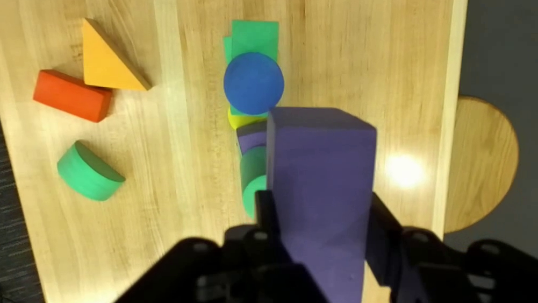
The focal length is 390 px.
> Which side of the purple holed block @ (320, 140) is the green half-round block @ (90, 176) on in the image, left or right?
left
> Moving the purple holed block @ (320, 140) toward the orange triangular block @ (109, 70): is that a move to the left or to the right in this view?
left
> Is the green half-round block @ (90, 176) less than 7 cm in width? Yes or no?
yes
